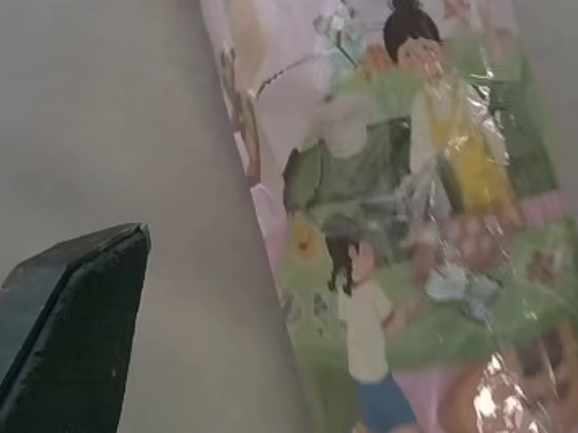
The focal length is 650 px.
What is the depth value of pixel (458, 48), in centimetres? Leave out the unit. 12.8
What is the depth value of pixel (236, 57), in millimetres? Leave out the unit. 139
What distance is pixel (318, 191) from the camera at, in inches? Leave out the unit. 5.2
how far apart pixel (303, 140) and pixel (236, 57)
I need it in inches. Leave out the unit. 1.0
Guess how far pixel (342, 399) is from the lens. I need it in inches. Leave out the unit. 5.0
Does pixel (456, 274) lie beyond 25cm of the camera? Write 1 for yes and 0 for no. 0
